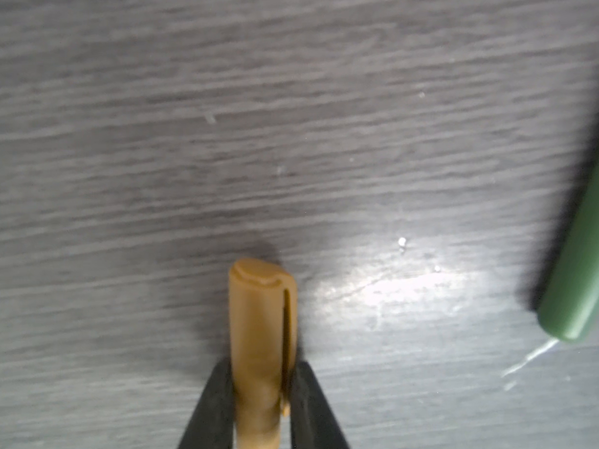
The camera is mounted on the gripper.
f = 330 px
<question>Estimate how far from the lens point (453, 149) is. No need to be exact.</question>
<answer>Approximately 0.08 m.</answer>
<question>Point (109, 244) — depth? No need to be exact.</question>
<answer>Approximately 0.08 m.</answer>
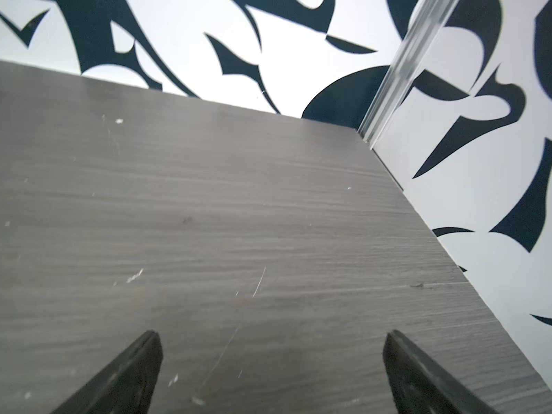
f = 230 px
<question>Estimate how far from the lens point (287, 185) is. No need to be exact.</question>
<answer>Approximately 0.29 m.</answer>
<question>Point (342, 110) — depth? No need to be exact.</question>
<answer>Approximately 0.49 m.</answer>
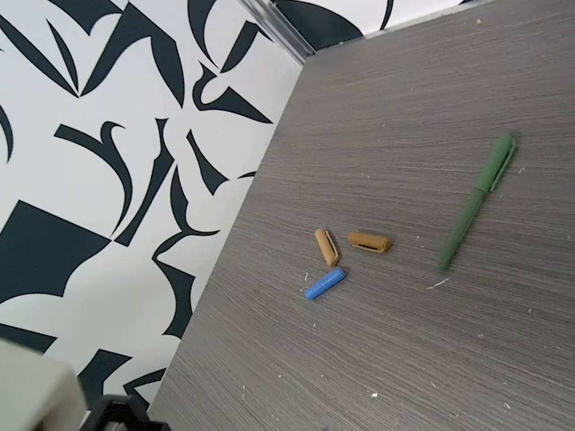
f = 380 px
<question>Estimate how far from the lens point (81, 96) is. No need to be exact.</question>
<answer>Approximately 0.62 m.</answer>
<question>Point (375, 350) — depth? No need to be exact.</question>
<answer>Approximately 0.38 m.</answer>
